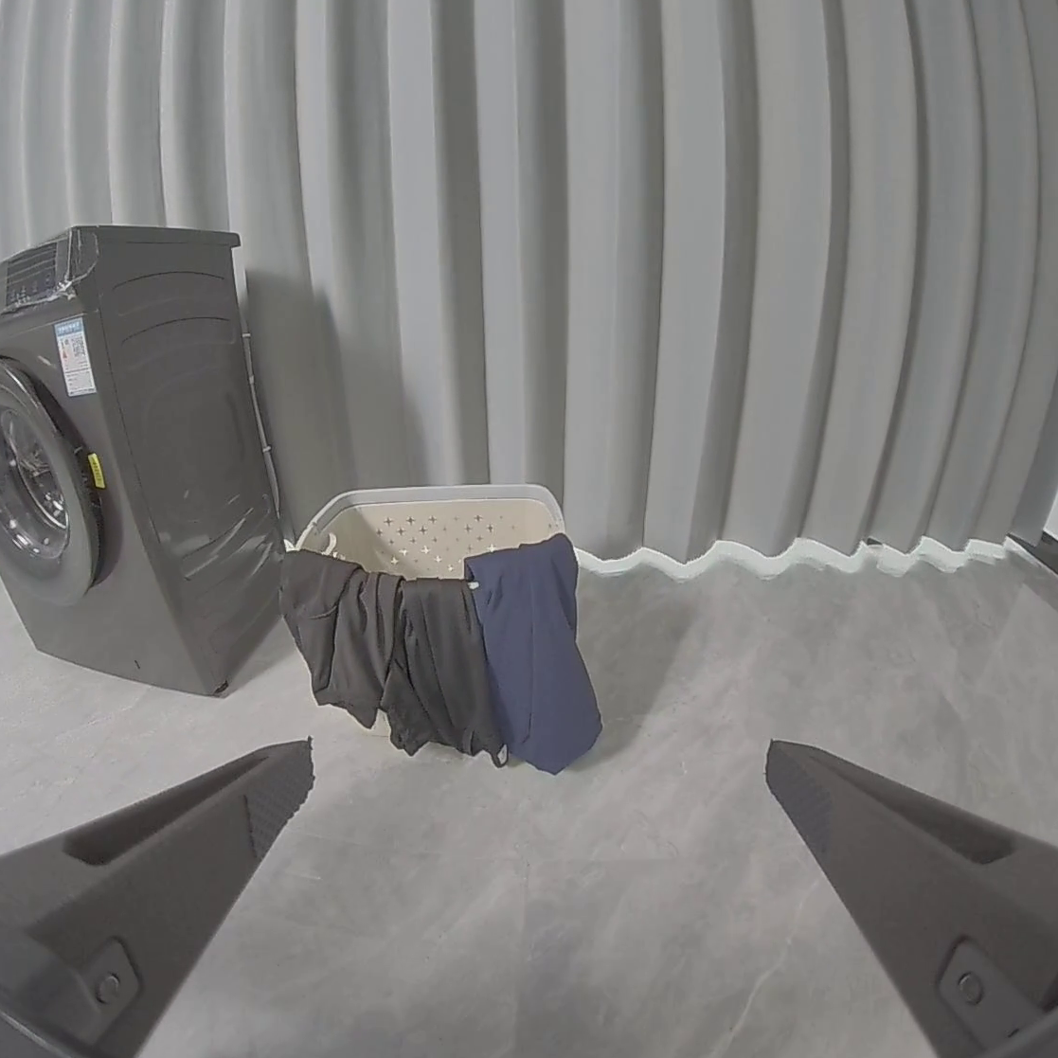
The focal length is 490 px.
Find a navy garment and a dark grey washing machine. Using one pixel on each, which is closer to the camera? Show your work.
Navy garment: pixel (543, 699), depth ≈ 63.6 cm
Dark grey washing machine: pixel (88, 366), depth ≈ 54.8 cm
Compare the depths: 54.8 < 63.6
Closer to the camera: dark grey washing machine
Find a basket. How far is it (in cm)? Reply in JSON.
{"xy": [417, 532], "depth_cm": 87.6}
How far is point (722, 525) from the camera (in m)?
1.262
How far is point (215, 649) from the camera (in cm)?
82.9
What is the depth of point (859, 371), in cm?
102.2
